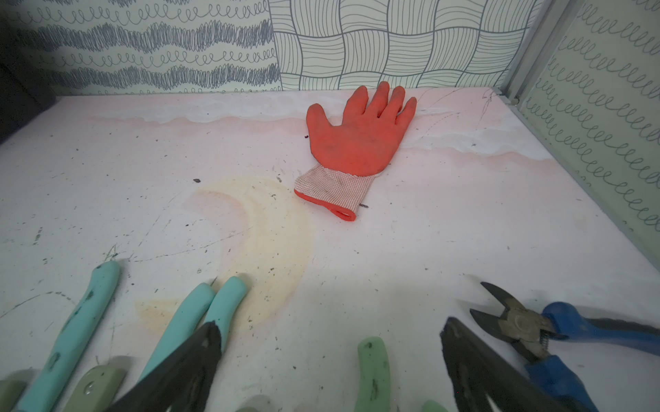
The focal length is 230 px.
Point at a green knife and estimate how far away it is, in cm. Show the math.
Position in the image: (373, 370)
Edge pixels: (359, 374), (390, 374)
Apparent span = 390 - 359 = 31 px
Physical span ≈ 1.8 cm
Depth = focal length * physical span / apparent span = 230 * 1.8 / 31 = 13.4 cm
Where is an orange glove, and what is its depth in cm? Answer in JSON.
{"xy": [361, 135], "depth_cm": 26.4}
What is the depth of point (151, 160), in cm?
27.5
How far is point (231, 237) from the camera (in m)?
0.206
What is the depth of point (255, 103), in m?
0.354
